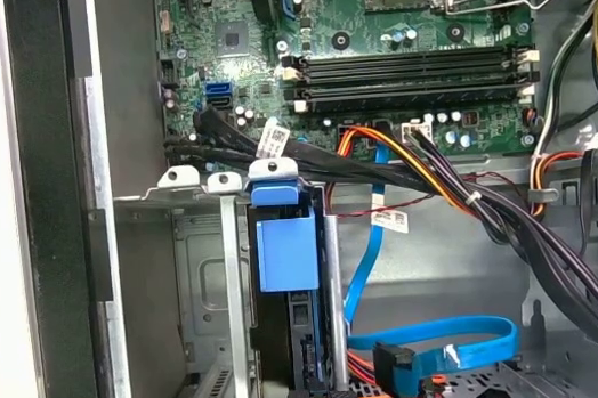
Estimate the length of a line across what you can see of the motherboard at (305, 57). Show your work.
Physical size ~ 24.0 cm
Edges: (160, 57), (538, 57)
Apparent size = 538 - 160 = 378 px
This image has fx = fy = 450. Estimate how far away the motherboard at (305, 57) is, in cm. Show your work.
Distance = focal length * physical size / apparent size = 450 * 24.0 / 378 = 28.6 cm
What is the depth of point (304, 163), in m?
0.24
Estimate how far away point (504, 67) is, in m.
0.29
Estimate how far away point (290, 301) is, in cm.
17.0
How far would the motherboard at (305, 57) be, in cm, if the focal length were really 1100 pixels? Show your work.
Distance = focal length * physical size / apparent size = 1100 * 24.0 / 378 = 69.8 cm
